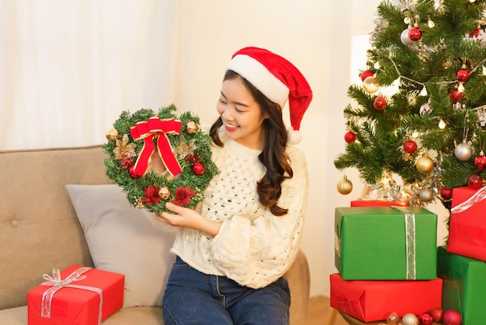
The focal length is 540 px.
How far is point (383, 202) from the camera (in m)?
1.912
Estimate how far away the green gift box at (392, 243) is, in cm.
166.5
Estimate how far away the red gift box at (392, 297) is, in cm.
168.3
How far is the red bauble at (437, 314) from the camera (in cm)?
167.9
